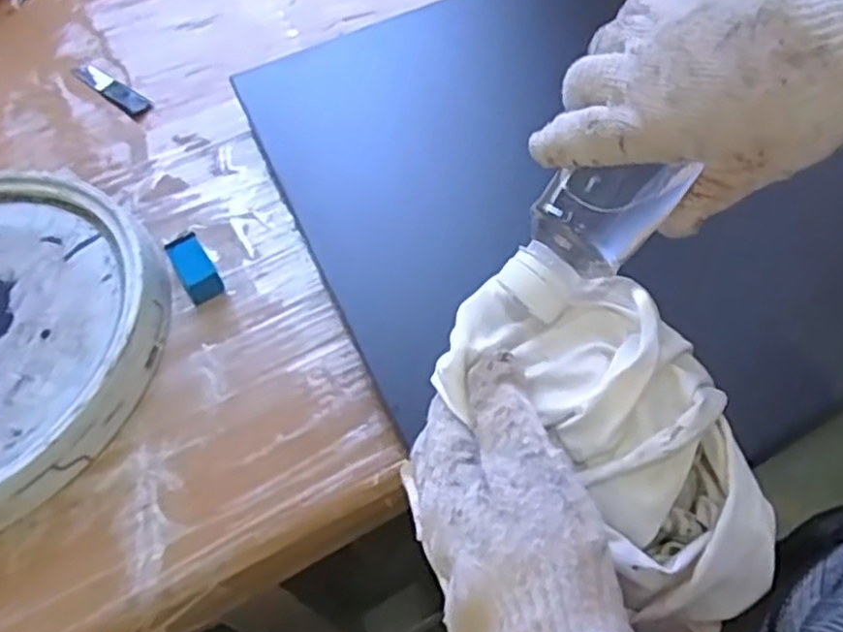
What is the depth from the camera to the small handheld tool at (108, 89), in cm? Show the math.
Opposite edges: (80, 66), (146, 113)
Actual size across the view: about 8.0 cm
Size in the image = sqrt((146 - 80)^2 + (113 - 66)^2) = 81 px
Focal length: about 740 px
Distance = focal length * actual size / size in the image = 740 * 8.0 / 81 = 73.1 cm
